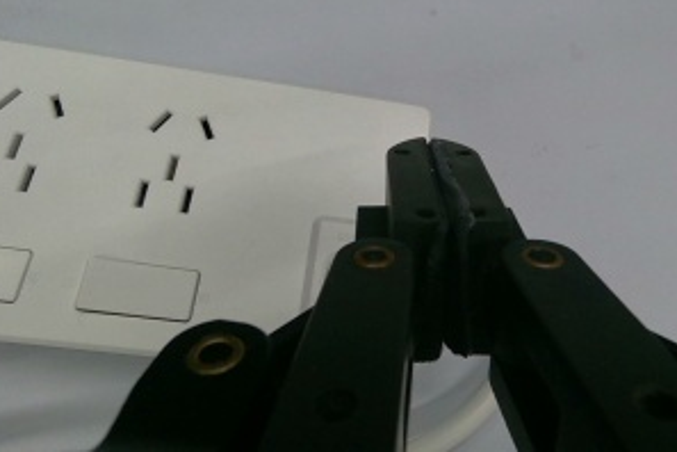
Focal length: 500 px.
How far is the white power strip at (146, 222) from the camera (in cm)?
14.7
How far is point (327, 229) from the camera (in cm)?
14.4
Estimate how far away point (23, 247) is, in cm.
13.1
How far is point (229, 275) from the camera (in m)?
0.137
